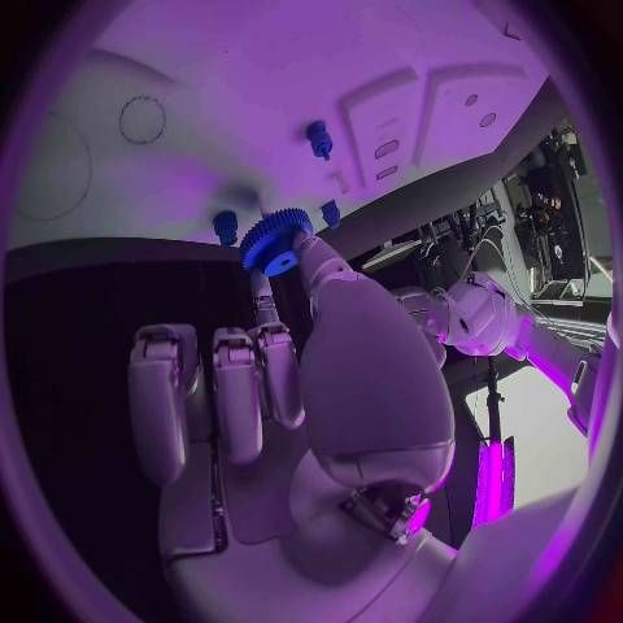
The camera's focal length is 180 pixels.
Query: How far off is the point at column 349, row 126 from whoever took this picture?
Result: about 9.3 centimeters
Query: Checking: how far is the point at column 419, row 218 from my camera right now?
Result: about 40.0 centimeters
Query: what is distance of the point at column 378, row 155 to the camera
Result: about 12.4 centimeters
